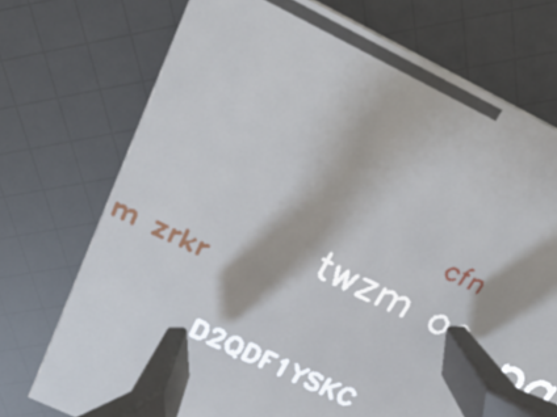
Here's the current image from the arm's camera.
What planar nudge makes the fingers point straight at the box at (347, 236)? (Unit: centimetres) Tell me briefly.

0.9 cm right and 3.0 cm up in the tool frame.

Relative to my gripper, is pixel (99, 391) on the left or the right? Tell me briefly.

Easy: left.

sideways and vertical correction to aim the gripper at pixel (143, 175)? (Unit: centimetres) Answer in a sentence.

The offset is 4.7 cm left and 4.7 cm up.

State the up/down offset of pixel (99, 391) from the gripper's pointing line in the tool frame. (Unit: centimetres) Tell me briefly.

A correction of 2.2 cm down.

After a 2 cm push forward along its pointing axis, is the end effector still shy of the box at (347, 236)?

no

